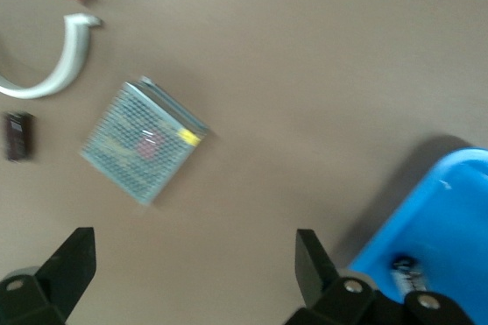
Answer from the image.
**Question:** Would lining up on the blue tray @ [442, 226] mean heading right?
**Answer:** yes

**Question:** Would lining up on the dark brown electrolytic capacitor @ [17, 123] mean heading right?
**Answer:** no

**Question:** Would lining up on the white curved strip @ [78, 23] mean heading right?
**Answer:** no

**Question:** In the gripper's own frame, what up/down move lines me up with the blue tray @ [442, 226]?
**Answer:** down by 7.5 cm

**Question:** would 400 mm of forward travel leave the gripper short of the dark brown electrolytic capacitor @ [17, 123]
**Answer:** no

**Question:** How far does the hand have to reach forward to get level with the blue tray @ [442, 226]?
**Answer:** 20.2 cm

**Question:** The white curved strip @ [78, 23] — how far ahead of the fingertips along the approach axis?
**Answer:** 24.0 cm

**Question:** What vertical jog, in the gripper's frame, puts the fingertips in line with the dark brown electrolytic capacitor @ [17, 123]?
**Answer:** up by 3.2 cm

